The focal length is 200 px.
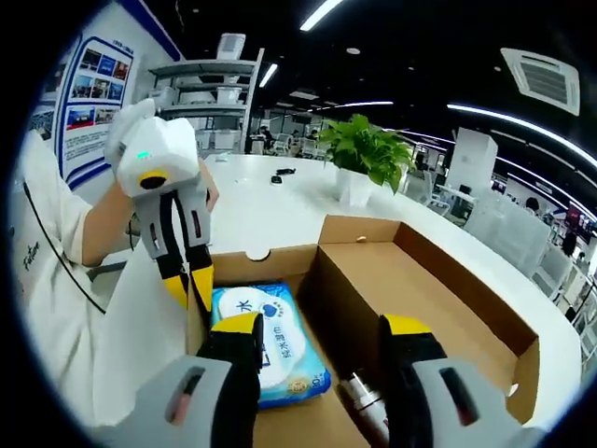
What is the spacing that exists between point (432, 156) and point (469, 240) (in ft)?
15.97

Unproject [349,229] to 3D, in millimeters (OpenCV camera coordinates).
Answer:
(47, 2, 264)

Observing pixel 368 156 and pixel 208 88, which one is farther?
pixel 208 88

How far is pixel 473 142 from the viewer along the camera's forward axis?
10.821ft

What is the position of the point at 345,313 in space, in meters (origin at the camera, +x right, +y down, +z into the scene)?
(0.033, 0.090, 0.191)

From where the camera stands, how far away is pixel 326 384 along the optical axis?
0.13 m

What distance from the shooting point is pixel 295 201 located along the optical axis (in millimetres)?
659

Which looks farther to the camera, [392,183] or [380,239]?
[392,183]

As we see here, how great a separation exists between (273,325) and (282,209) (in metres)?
0.44

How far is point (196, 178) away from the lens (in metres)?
0.15

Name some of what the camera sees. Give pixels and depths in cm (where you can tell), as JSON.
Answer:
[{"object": "pack", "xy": [275, 336], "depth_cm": 14.9}, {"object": "potted plant", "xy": [368, 154], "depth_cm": 59.4}, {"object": "small metal bottle", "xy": [359, 397]}, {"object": "white table", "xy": [270, 204], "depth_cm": 58.9}]

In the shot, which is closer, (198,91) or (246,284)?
(246,284)

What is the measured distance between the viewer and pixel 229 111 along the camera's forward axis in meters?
2.00

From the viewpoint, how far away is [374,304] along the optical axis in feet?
0.54

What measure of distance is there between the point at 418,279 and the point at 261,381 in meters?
0.21

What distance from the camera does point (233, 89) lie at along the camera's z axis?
5.837ft

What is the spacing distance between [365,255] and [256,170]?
3.073ft

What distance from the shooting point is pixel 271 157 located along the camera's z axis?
155.2 centimetres
